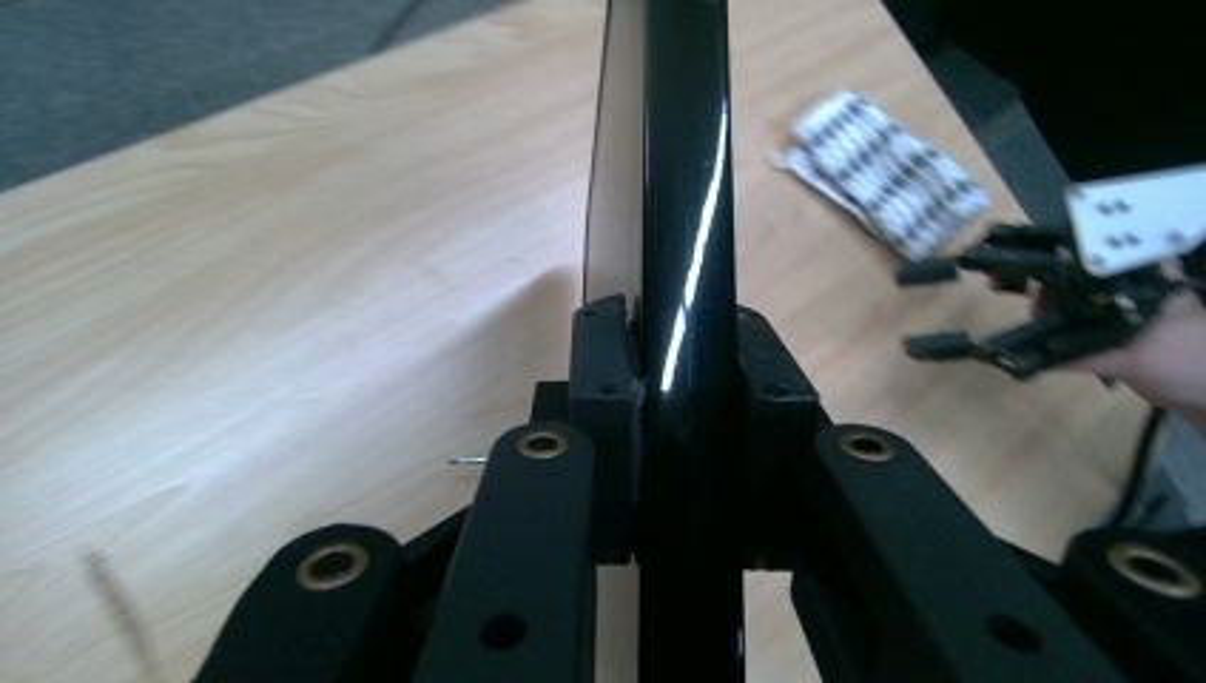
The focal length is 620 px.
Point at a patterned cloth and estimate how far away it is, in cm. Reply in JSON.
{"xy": [897, 183], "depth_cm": 48.7}
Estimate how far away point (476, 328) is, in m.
0.404
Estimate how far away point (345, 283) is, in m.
0.387
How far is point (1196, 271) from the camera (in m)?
0.354
